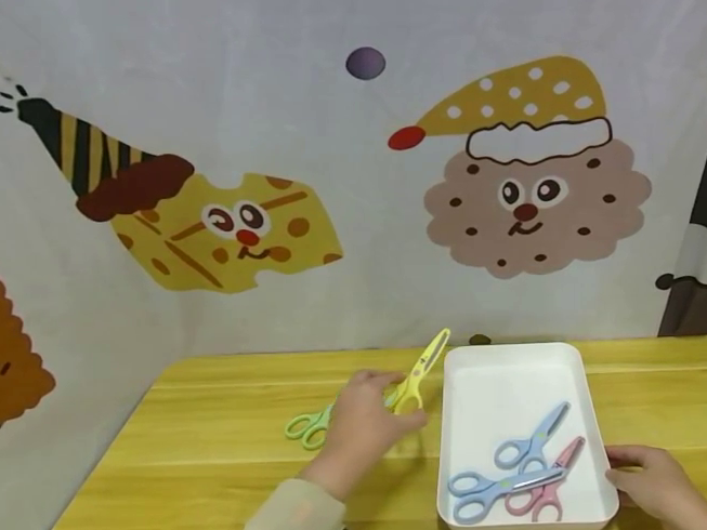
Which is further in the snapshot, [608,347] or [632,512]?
[608,347]

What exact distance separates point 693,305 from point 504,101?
1.465 ft

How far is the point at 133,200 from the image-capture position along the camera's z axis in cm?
65.8

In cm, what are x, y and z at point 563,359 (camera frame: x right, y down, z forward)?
(28.7, 14.6, 65.8)

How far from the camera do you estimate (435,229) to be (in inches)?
24.28

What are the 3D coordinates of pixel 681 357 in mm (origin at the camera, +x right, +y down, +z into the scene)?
(466, 148, 647)

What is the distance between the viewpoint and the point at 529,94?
488 millimetres

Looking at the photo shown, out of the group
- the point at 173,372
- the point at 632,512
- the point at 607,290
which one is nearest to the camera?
the point at 632,512

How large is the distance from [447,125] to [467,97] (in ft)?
0.123

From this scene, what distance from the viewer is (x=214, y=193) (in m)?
0.637

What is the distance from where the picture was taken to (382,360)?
2.457 feet

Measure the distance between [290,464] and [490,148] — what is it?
478 mm

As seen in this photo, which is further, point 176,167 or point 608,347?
point 608,347

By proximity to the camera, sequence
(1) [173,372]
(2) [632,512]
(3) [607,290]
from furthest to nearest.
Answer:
(1) [173,372] → (3) [607,290] → (2) [632,512]

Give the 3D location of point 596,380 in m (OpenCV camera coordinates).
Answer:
(0.330, 0.177, 0.644)

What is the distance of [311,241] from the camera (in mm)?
657

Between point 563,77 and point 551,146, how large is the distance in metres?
0.081

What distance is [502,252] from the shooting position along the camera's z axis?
63.4 cm

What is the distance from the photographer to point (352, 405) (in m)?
0.519

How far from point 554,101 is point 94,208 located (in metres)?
0.541

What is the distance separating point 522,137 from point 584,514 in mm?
454

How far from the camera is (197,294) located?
764 mm

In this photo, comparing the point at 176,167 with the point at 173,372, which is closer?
the point at 176,167
